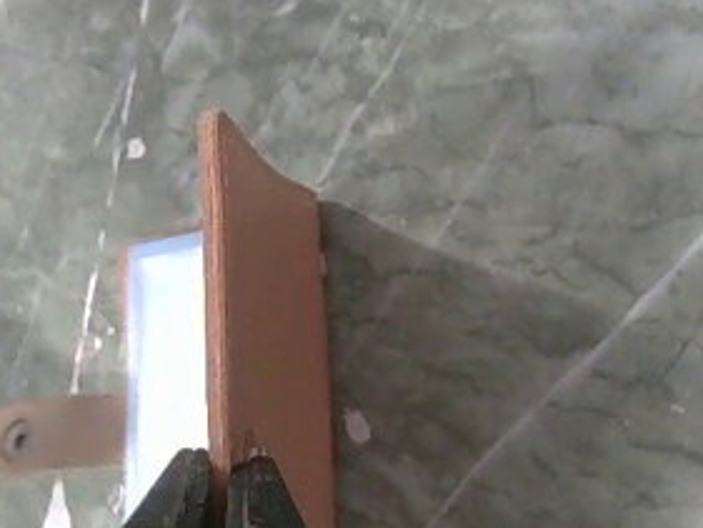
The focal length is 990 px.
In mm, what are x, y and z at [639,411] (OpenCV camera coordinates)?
(47, 25, 166)

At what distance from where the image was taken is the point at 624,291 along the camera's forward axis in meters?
0.169

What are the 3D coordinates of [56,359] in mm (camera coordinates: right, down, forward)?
(-96, 31, 312)

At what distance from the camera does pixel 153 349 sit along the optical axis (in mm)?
224

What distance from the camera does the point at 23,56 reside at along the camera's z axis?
327mm

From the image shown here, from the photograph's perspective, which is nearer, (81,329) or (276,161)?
(276,161)

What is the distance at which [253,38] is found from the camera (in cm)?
24.0

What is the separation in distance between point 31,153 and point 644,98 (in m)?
0.219

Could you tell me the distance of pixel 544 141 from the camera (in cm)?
18.1

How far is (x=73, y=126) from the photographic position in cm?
30.3

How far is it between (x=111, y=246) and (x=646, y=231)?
0.554 feet

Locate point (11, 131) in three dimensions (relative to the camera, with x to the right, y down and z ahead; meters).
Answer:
(-0.117, -0.045, 0.334)

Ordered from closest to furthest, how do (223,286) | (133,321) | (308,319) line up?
1. (223,286)
2. (308,319)
3. (133,321)

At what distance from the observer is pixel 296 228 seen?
200 mm

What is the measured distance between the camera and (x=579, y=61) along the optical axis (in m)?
0.176

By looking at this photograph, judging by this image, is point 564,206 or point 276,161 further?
point 276,161

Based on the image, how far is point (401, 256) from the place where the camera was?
0.671 feet

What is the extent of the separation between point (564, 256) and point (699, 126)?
31mm

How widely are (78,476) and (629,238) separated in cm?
20.0

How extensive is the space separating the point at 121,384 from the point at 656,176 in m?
0.172

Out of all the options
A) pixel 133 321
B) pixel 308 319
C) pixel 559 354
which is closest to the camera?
pixel 559 354

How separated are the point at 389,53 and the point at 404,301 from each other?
0.167ft
